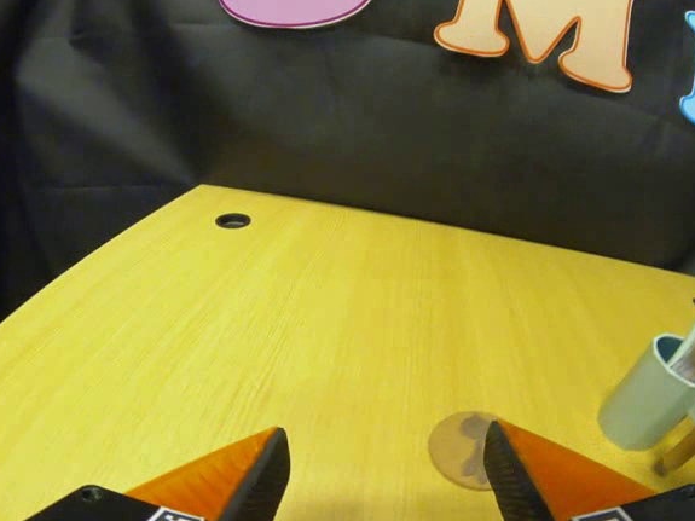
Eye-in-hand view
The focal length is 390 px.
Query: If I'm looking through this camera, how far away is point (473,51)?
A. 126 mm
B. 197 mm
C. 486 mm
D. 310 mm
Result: C
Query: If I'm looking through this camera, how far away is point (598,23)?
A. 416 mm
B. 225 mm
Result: A
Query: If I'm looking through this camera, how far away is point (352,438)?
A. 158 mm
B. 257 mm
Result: B
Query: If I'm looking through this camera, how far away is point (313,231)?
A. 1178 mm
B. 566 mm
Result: B
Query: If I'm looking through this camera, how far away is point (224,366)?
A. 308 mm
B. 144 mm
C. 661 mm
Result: A
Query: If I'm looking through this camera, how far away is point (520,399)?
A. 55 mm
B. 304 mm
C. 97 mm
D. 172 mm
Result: B
